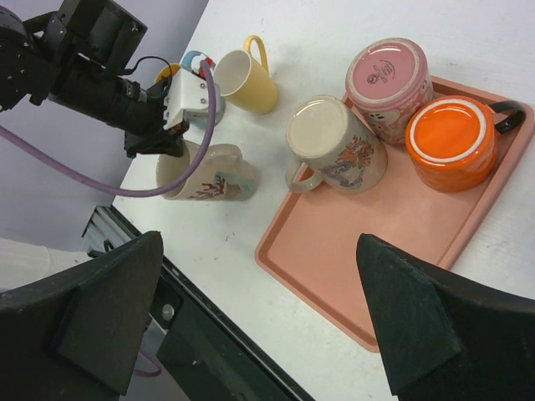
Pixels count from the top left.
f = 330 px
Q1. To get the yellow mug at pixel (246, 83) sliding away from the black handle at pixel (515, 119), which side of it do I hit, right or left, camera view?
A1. Right

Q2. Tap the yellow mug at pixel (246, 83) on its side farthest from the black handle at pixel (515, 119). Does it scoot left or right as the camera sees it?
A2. Right

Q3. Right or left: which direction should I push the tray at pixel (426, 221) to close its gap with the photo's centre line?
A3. Left

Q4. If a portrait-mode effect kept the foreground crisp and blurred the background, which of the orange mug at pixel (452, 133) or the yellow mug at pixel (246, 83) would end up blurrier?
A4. The yellow mug

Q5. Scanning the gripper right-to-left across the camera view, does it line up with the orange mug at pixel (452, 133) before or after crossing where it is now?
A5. Before

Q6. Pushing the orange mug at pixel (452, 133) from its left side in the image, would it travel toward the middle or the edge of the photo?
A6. The edge

